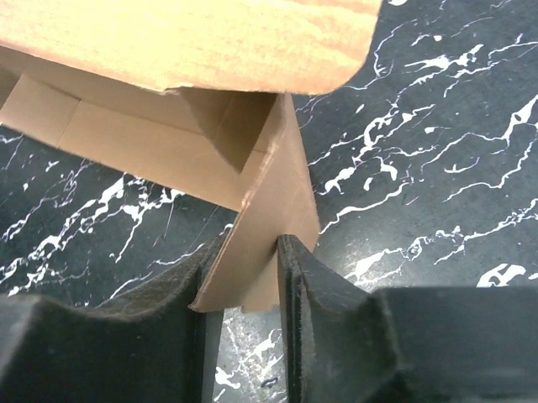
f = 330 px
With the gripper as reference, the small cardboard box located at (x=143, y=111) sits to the left.
